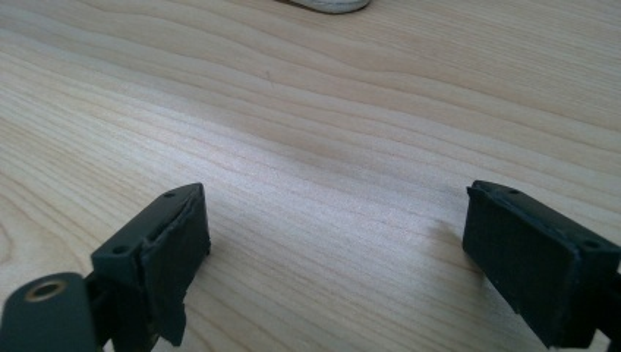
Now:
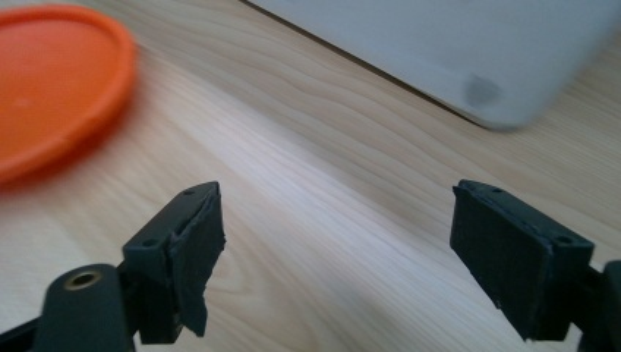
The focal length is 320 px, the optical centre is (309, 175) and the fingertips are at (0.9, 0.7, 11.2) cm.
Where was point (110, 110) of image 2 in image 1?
out of view
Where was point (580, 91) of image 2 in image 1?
out of view
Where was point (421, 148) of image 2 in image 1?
[252, 48]
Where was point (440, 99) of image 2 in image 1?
out of view
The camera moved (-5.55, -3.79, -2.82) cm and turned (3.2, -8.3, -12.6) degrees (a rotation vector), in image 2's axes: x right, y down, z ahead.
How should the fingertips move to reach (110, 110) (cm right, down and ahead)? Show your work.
Same point in image 1: out of view, so can't triangulate
Estimated depth ≈ 17.8 cm
Right of the camera ≈ -11.2 cm
Down from the camera ≈ -3.7 cm
Offset = (right, down, depth) - fingertips = (-11.2, -3.7, 17.8) - (0.9, 0.7, 11.2) = (-12.1, -4.4, 6.6) cm
Between the fingers? no
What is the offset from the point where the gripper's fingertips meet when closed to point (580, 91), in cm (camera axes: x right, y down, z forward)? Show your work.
Same point in image 1: out of view, so can't triangulate
Estimated depth ≈ 20.2 cm
Right of the camera ≈ 17.3 cm
Down from the camera ≈ -5.4 cm
Offset = (right, down, depth) - fingertips = (17.3, -5.4, 20.2) - (0.9, 0.7, 11.2) = (16.4, -6.1, 9.0) cm
Between the fingers? no
